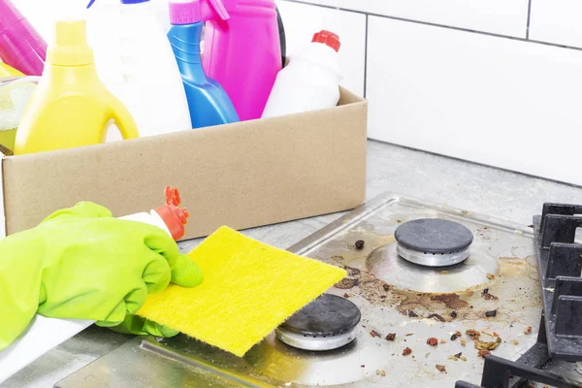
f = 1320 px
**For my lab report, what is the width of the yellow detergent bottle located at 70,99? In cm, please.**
The estimated width of the yellow detergent bottle located at 70,99 is 14 centimetres.

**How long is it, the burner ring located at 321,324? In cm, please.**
The actual length of the burner ring located at 321,324 is close to 8 centimetres.

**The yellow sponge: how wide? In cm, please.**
The yellow sponge has a width of 12 centimetres.

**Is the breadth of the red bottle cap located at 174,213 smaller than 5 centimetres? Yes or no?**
yes

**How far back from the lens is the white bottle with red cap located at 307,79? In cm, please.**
The distance between the lens and the white bottle with red cap located at 307,79 is 155 centimetres.

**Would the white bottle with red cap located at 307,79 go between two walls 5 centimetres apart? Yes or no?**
no

